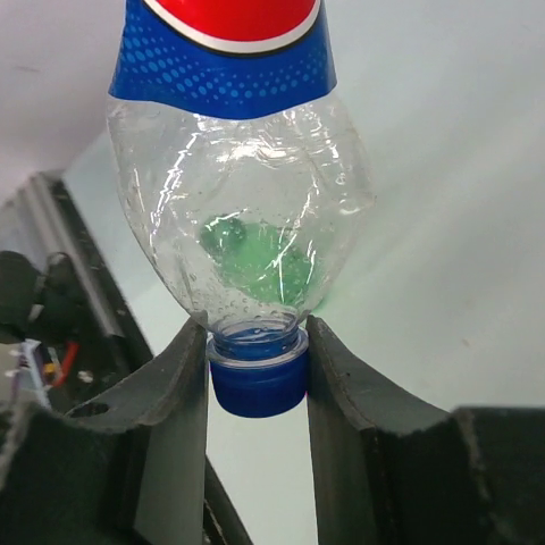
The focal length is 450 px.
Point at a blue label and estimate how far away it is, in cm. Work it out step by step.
Location: (166, 68)
Endpoints: (119, 57), (333, 64)
Size in pixels = √((333 − 119)² + (64 − 57)²) = 214 px
Physical size ≈ 4.9 cm
Distance = focal length × physical size / size in pixels = 450 × 4.9 / 214 = 10.3 cm
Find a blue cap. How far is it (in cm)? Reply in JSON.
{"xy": [260, 377], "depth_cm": 12.0}
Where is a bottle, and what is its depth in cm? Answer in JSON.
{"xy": [244, 192], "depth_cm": 10.4}
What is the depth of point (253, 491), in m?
0.398
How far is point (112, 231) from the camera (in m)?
0.604
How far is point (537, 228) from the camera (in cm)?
36.4
